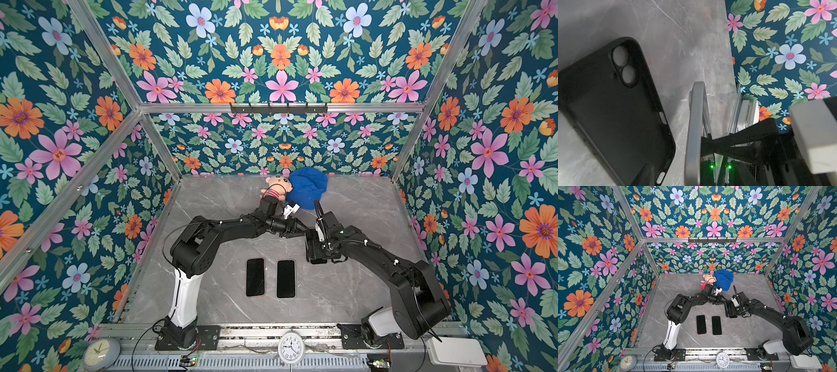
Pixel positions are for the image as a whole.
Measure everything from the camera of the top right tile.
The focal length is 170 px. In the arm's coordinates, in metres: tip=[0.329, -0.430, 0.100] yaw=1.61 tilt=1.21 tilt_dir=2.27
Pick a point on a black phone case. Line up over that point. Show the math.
Black phone case: at (618, 110)
Where the gripper would land: (593, 155)
Offset right in the picture ≈ 0.020 m
Offset up in the picture ≈ 0.030 m
Picture right, in the arm's axes = (cos(yaw), sin(yaw)) = (cos(1.61), sin(1.61)) = (-0.039, 0.999)
Picture up, in the arm's axes = (-sin(yaw), cos(yaw)) = (-0.999, -0.039)
Move = offset right * picture right + offset up * picture up = 0.020 * (-0.039, 0.999) + 0.030 * (-0.999, -0.039) = (-0.031, 0.019) m
Target = tip + move = (0.329, -0.430) + (-0.031, 0.019) = (0.298, -0.411) m
Length of the move = sqrt((-0.031)^2 + 0.019^2) = 0.036 m
Already lined up (within 0.02 m)? 0.036 >= 0.02, so no
